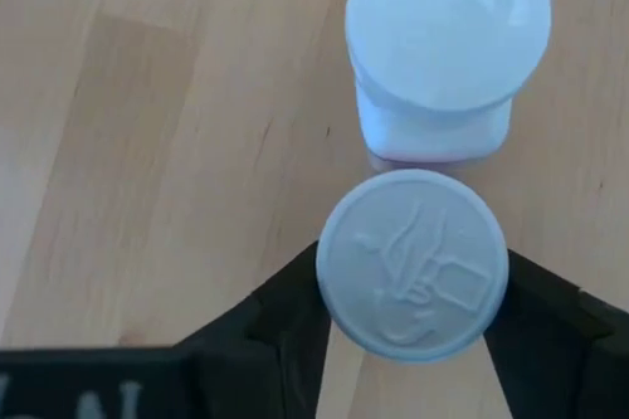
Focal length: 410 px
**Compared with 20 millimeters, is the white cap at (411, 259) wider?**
yes

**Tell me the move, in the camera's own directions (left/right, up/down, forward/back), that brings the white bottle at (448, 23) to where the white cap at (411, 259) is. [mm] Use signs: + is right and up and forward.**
[-7, -42, 0]

